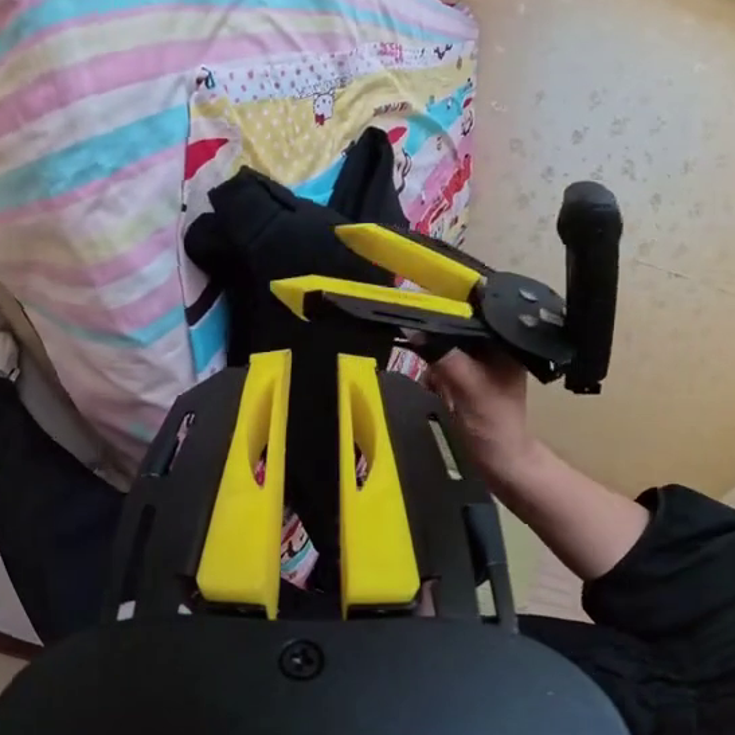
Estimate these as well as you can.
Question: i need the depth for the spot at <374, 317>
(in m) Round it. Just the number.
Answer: 0.20

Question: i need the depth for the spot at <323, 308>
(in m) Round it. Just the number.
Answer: 0.20

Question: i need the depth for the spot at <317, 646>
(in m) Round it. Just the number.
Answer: 0.05

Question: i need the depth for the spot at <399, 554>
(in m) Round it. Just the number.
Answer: 0.07

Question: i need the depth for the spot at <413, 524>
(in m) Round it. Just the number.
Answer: 0.07

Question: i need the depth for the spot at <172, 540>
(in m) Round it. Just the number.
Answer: 0.06

